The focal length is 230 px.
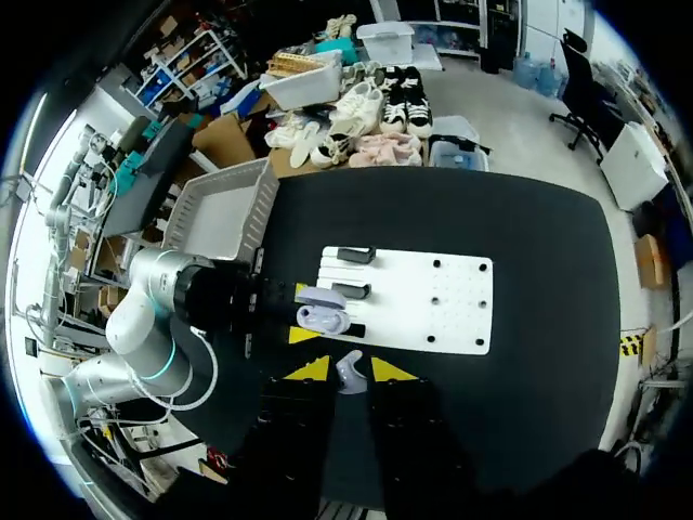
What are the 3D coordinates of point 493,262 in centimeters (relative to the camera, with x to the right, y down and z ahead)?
(24.3, -1.6, 33.8)

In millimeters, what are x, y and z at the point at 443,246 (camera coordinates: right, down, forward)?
(158, -44, 369)

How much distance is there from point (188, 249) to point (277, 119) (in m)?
1.626

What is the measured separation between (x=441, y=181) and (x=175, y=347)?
57.3cm

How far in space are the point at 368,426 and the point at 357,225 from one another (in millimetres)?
359

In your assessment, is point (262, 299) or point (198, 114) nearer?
point (262, 299)

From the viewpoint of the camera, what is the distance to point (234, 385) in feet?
1.291

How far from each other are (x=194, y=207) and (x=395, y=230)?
1.967 ft

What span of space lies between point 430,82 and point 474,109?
1.945 ft

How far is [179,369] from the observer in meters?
0.271

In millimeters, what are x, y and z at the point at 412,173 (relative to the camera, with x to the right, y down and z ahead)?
(124, -200, 424)

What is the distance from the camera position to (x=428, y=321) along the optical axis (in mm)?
335

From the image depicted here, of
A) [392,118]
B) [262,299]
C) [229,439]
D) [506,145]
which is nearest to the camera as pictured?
[262,299]

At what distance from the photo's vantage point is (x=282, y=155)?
88.8 centimetres

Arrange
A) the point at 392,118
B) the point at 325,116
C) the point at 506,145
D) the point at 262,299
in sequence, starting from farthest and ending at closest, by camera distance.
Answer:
the point at 506,145
the point at 325,116
the point at 392,118
the point at 262,299

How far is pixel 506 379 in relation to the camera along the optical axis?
0.280 metres

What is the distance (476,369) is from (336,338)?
0.240 m

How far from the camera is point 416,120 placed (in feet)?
2.282

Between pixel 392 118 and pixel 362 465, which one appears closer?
pixel 362 465

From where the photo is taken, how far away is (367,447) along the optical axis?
0.305m

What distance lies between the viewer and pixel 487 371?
294 mm

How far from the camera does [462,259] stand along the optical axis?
346 mm
